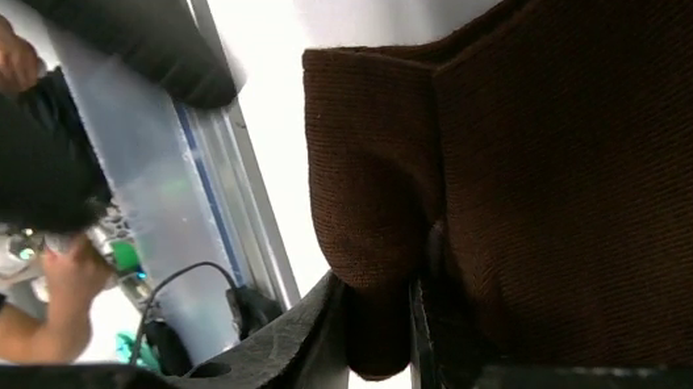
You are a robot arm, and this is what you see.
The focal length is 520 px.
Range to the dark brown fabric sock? Looking through the camera, the dark brown fabric sock is about 0.088 m away.
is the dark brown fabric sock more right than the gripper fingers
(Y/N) Y
